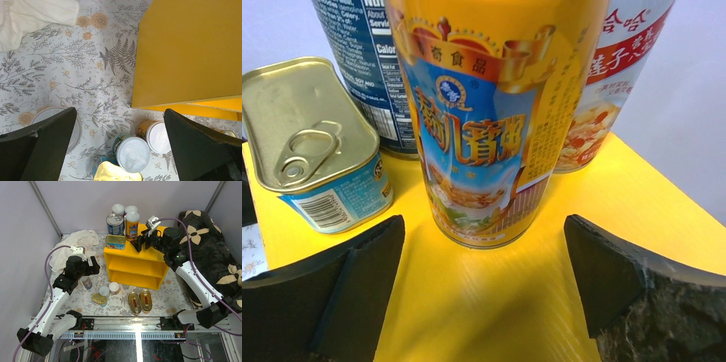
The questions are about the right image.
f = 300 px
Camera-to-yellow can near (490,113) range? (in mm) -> 84 mm.
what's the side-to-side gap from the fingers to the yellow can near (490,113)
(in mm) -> 2 mm right.
